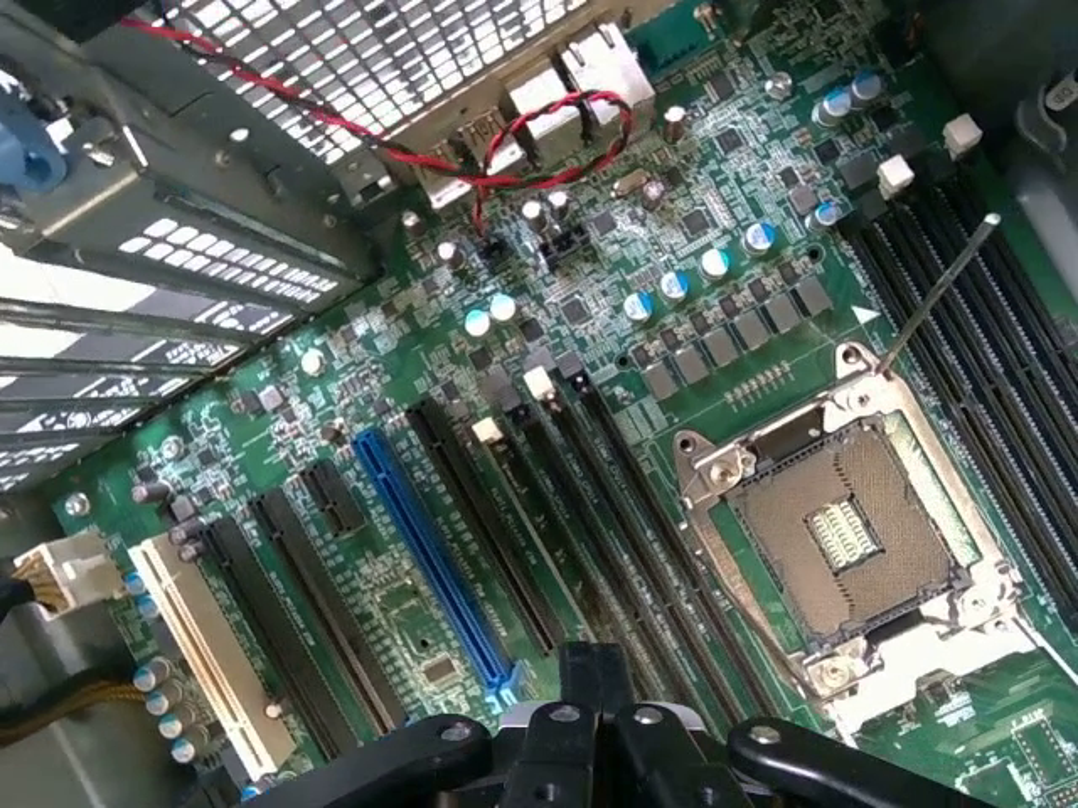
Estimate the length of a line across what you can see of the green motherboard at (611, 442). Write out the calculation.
Physical span ≈ 20.4 cm
Edge pixels: (434, 214), (831, 724)
Span in pixels = √((831 − 434)² + (724 − 214)²) = 646 px
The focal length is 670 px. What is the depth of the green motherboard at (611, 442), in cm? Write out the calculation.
Depth = focal length × physical span / span in pixels = 670 × 20.4 / 646 = 21.2 cm
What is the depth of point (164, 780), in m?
0.22
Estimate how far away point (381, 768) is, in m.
0.08
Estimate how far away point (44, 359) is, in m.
0.15
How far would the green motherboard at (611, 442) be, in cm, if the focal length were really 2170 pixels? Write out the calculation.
Depth = focal length × physical span / span in pixels = 2170 × 20.4 / 646 = 68.5 cm
